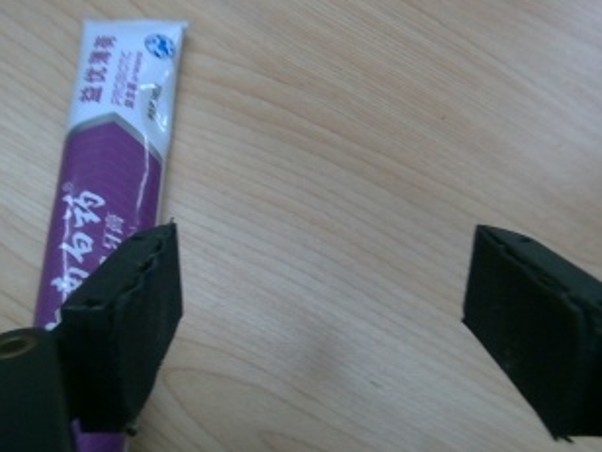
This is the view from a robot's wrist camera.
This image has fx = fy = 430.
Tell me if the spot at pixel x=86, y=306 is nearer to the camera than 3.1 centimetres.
No
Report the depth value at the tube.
14.3 centimetres
